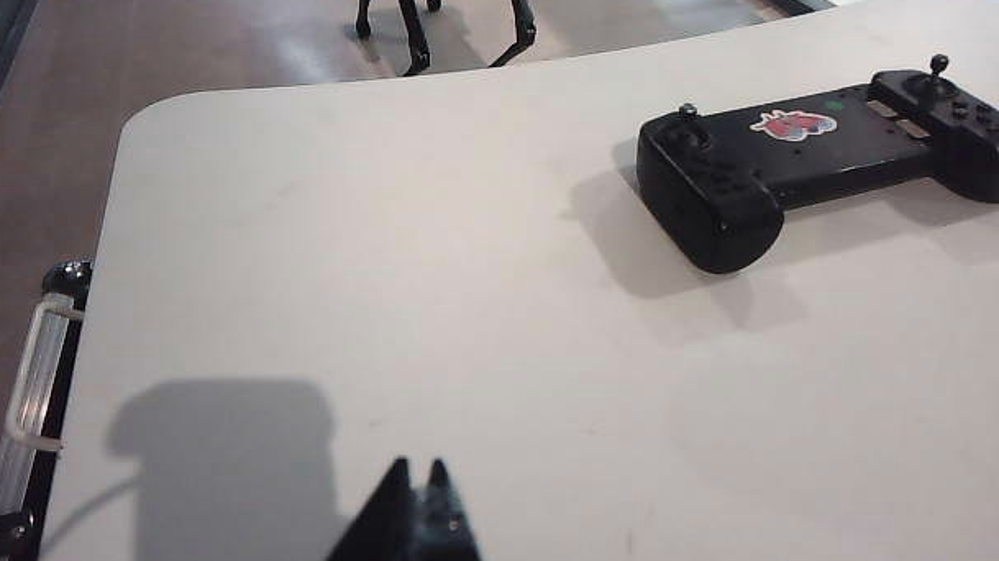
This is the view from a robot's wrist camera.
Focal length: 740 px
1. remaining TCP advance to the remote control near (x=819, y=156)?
32.0 centimetres ahead.
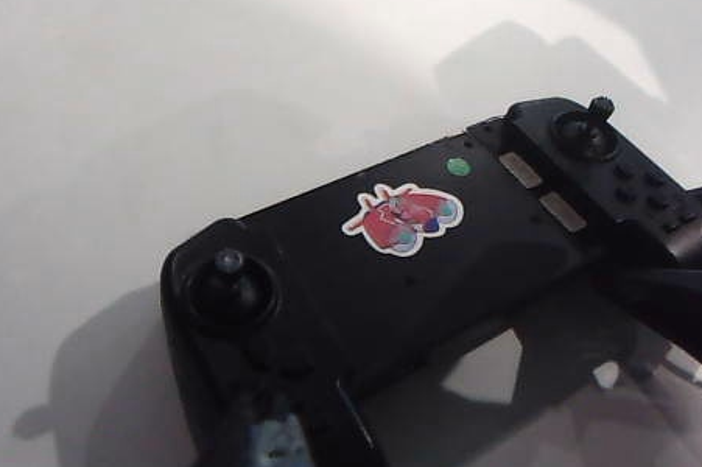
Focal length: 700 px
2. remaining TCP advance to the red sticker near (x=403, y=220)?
16.4 centimetres ahead.
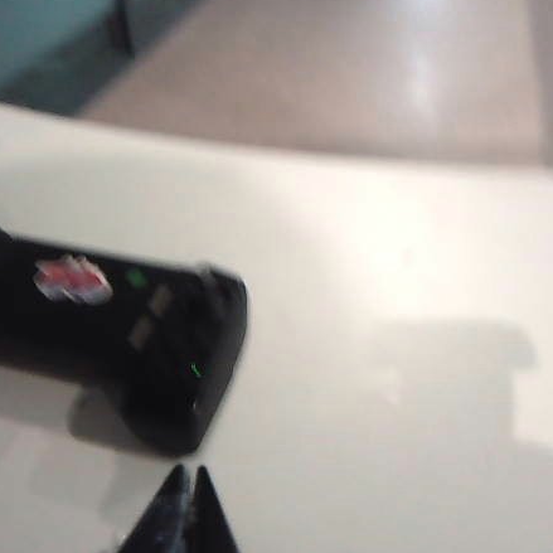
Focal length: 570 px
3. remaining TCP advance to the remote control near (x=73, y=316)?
19.5 centimetres ahead.
